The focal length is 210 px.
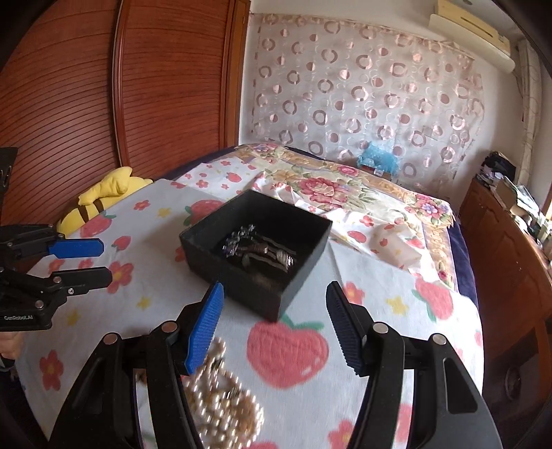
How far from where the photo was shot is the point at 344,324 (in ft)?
0.275

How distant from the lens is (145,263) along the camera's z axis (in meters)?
0.245

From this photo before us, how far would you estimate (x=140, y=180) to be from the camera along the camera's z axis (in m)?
0.616

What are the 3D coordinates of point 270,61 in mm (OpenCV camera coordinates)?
(-46, -1705, 1610)

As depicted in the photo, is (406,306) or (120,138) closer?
(406,306)

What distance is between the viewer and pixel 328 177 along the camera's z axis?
117.5cm

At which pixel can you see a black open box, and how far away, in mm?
(251, 290), 184 mm

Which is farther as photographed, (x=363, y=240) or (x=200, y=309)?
(x=363, y=240)

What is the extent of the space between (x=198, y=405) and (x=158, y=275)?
16.5 cm

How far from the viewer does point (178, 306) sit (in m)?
0.205

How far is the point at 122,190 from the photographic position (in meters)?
0.512

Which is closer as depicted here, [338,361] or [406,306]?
[338,361]

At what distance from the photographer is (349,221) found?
83.3 centimetres

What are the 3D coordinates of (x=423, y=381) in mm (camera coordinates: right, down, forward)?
(52, 52, 47)

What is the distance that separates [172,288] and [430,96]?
6.969 ft

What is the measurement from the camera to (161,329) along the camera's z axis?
7.3cm

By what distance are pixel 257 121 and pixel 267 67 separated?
2.037 feet

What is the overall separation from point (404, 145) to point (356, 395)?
79.79 inches

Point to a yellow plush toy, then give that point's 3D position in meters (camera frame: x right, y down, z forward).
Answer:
(100, 197), at (-0.539, -0.110, 0.484)
